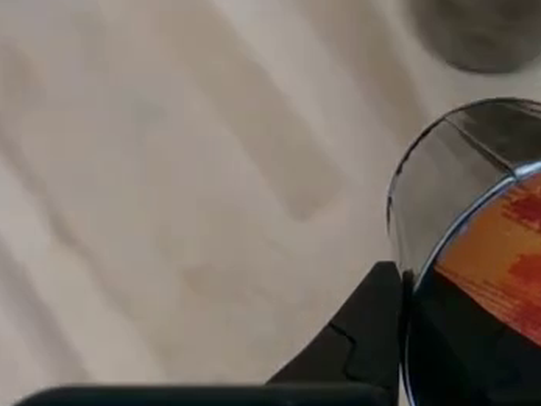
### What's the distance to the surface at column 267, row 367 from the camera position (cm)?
37.0 centimetres

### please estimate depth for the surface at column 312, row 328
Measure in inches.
14.4 inches

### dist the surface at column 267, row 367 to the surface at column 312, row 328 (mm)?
43 millimetres

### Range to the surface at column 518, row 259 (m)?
0.120 metres

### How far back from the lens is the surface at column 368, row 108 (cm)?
36.4 centimetres

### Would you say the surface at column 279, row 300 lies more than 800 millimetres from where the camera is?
nope

